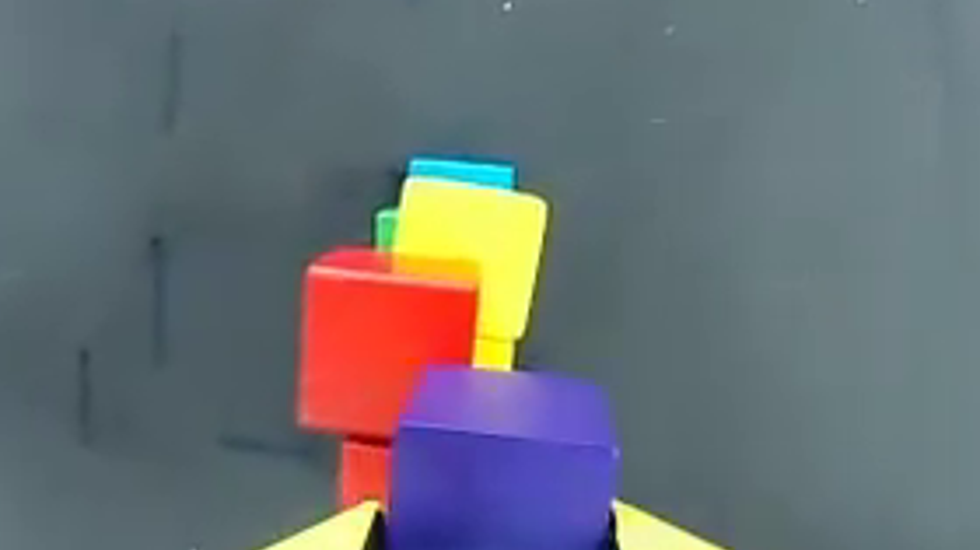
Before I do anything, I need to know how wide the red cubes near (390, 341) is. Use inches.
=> 1.2 in, roughly.
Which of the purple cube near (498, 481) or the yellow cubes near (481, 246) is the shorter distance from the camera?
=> The purple cube is the nearer one.
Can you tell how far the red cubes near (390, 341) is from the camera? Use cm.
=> The red cubes near (390, 341) sits about 12.5 cm away.
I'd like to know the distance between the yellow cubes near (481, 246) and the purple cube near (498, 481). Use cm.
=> Close to 6.6 cm.
